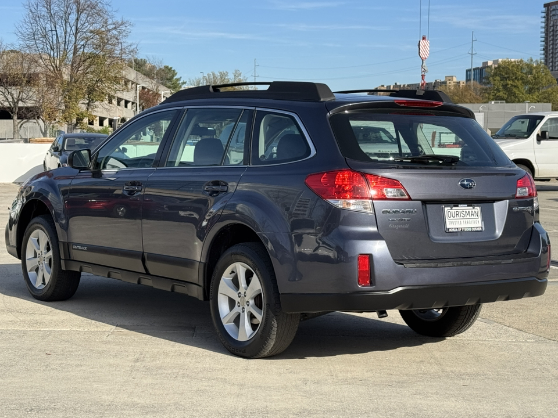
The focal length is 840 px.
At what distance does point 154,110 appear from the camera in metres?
6.82

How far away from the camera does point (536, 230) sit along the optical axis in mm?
5629

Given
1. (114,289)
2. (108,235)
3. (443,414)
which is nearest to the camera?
(443,414)

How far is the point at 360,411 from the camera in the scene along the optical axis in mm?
4395

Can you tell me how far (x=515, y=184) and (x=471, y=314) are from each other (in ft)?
3.90

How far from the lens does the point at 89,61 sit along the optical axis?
6106 centimetres

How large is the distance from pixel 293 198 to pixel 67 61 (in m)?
59.8

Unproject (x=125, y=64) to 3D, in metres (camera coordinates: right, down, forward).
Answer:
(-11.40, -10.71, 62.38)

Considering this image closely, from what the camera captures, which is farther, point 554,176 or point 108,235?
point 554,176

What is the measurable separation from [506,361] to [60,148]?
19933 millimetres

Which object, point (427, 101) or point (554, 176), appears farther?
point (554, 176)

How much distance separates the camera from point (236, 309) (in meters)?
5.66

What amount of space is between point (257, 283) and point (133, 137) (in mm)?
2225

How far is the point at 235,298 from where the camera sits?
5641mm

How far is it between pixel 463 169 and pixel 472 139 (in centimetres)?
45

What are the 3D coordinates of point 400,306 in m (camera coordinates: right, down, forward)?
(0.73, 0.58, 5.05)

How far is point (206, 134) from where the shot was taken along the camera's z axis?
6195mm

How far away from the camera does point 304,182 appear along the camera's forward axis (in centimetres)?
516

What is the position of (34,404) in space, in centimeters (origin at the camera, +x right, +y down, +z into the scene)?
(-130, 104, 446)

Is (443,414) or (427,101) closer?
(443,414)

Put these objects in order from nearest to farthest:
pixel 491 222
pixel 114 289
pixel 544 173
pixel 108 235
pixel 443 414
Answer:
pixel 443 414 → pixel 491 222 → pixel 108 235 → pixel 114 289 → pixel 544 173

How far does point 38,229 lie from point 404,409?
4348 mm

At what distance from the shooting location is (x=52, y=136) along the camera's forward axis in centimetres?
6738
